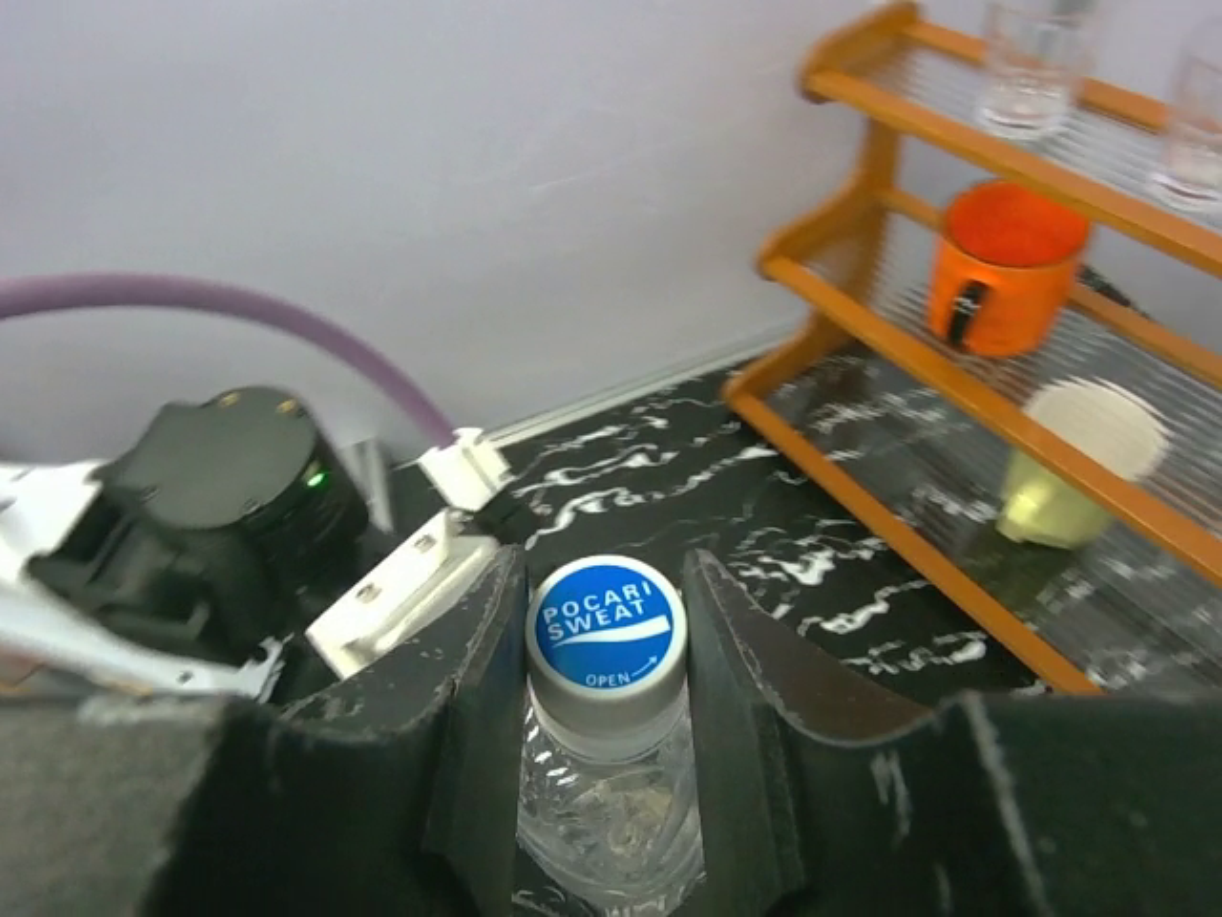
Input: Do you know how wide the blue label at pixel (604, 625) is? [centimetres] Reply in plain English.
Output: The width across the blue label at pixel (604, 625) works out to 1.9cm.
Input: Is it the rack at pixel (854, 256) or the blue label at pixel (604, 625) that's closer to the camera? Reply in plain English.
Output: The nearer to the camera, of the rack at pixel (854, 256) and the blue label at pixel (604, 625), is the blue label.
